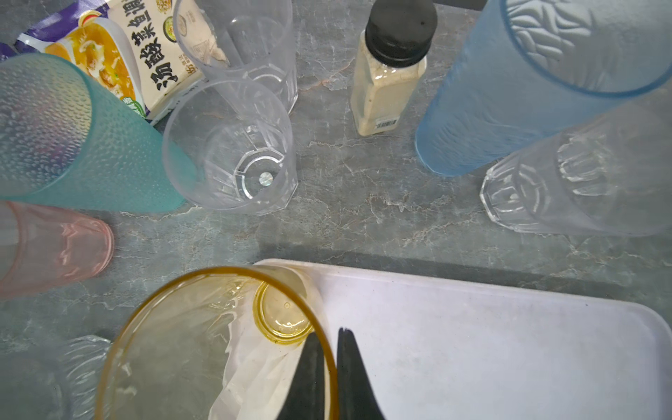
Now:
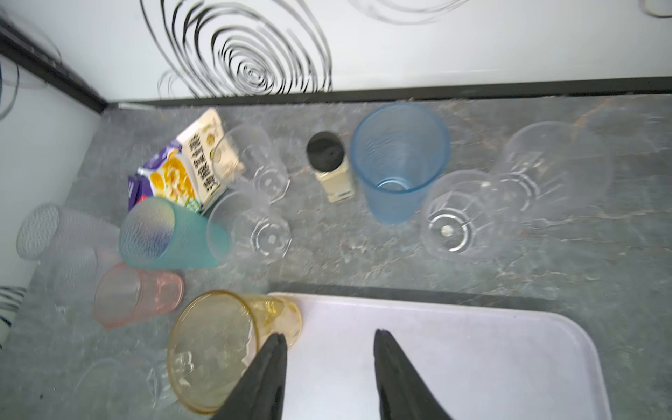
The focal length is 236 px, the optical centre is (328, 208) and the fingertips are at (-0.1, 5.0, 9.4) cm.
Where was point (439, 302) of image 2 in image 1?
[498, 283]
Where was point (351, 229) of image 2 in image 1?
[387, 177]
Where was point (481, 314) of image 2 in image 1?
[549, 300]
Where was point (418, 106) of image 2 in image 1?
out of view
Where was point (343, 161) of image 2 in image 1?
[426, 55]
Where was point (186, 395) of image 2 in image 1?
out of view
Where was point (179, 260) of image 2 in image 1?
[104, 194]
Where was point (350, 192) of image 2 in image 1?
[393, 123]
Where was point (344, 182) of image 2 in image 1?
[405, 98]
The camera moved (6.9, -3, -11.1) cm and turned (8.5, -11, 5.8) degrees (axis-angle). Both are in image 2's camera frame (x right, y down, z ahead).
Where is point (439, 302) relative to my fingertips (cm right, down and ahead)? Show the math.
In image 1: (498, 283)
Lens distortion: small
Corrected for the turn = (498, 283) rotated by (-8.5, 11, -5.8) degrees = (605, 318)
Disparity in x = 605 - 439 = 166 px
Pixels from centre = 605 - 328 = 277 px
Depth = (focal length * move right - pixels from centre * move ahead) / disparity = (236 * 6.9 - 277 * (-11.1)) / 166 = (1628.4 - (-3074.7)) / 166 = 4703.1 / 166 = 28.3 cm
Right of the camera ≈ 13.3 cm
Down from the camera ≈ 10.7 cm
Offset = (right, down, depth) - fingertips = (13.3, 10.7, 28.3) - (-0.1, 5.0, 9.4) = (13.4, 5.7, 18.9) cm
Between the fingers? no
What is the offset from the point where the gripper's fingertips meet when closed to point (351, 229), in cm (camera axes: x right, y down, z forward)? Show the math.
In image 1: (387, 177)
Lens distortion: small
Corrected for the turn = (387, 177) rotated by (-8.5, 11, -5.8) degrees = (435, 203)
Disparity in x = 435 - 351 = 84 px
Pixels from centre = 435 - 328 = 107 px
Depth = (focal length * move right - pixels from centre * move ahead) / disparity = (236 * 6.9 - 107 * (-11.1)) / 84 = (1628.4 - (-1187.7)) / 84 = 2816.1 / 84 = 33.5 cm
Right of the camera ≈ 3.3 cm
Down from the camera ≈ 2.8 cm
Offset = (right, down, depth) - fingertips = (3.3, 2.8, 33.5) - (-0.1, 5.0, 9.4) = (3.4, -2.2, 24.1) cm
Between the fingers? no
